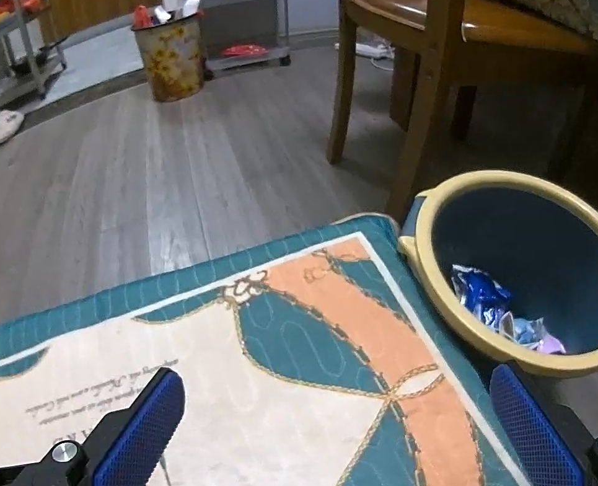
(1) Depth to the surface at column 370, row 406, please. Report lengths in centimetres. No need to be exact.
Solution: 27
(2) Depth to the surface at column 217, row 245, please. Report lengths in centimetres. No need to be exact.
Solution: 73
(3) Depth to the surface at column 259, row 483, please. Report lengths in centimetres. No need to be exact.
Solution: 24
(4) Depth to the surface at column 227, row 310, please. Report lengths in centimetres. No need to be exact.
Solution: 34
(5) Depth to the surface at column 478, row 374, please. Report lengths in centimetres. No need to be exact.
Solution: 28
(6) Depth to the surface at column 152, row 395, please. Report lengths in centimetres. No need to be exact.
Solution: 9
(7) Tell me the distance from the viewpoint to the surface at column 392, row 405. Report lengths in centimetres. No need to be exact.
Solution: 27
